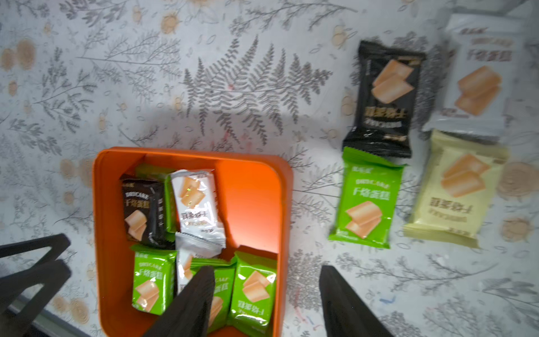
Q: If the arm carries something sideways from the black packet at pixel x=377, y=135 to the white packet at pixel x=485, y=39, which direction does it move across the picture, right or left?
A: Right.
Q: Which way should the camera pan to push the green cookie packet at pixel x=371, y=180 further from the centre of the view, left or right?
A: Left.
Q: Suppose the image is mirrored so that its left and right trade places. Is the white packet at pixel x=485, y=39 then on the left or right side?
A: Left.
